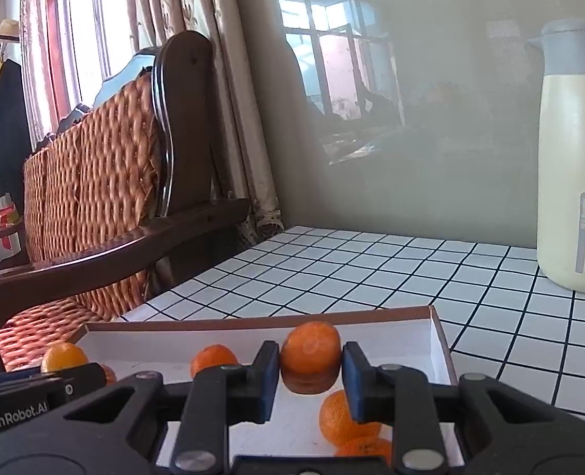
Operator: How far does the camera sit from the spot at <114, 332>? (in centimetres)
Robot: 34.2
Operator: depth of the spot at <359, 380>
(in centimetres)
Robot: 9.7
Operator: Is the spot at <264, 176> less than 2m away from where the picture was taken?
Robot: Yes.
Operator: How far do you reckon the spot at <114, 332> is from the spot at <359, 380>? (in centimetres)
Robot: 31.6
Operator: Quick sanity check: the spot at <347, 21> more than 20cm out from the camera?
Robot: Yes.
